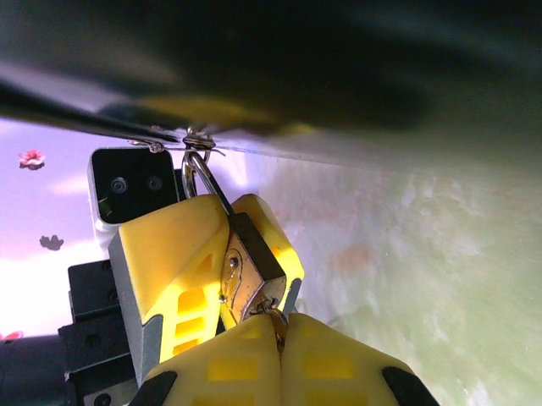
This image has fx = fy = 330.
From the camera, how far is the padlock near (246, 272)? In centimetres, please. Roughly is fine.
9 cm
From the camera, how far is the point at (79, 155)? In centimetres, please. Roughly is fine.
63 cm
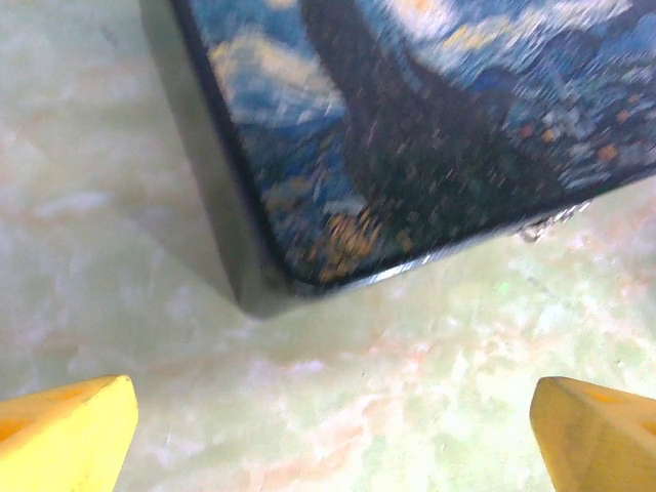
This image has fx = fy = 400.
From the camera, how far is the point at (526, 328)? In centimetres, please. Roughly is fine.
23 cm
From the camera, how far is the painted box near (431, 123)? In centimetres, please. Roughly is fine.
14 cm
